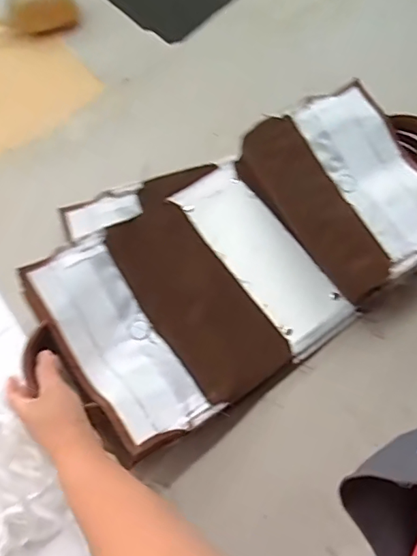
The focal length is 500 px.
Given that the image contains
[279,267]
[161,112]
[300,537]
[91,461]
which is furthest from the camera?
[161,112]

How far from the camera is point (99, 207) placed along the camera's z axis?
651 mm

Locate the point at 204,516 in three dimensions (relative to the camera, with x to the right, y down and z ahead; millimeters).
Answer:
(-3, 249, 532)

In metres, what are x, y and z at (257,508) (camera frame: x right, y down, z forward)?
(0.054, 0.245, 0.539)

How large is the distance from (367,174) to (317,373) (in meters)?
0.24

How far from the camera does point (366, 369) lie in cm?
57.5

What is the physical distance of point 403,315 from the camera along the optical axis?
61.4 centimetres

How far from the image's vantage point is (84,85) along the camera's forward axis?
2.369ft

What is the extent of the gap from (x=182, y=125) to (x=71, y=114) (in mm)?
161

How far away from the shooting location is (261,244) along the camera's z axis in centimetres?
62.9

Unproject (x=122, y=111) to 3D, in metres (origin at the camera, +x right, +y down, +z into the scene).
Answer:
(-0.123, -0.241, 0.716)

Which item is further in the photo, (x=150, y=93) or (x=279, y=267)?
(x=150, y=93)

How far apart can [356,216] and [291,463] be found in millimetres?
287

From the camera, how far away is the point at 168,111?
2.325 feet

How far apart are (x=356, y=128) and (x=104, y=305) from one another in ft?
1.20

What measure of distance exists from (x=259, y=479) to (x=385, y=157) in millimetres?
398

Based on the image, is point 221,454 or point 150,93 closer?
point 221,454

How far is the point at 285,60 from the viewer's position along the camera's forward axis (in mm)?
745

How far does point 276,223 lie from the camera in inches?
25.19

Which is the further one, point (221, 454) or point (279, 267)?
point (279, 267)

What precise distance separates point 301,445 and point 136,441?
0.19 m

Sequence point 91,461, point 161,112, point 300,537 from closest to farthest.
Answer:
point 91,461 < point 300,537 < point 161,112

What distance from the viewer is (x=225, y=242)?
62.5cm
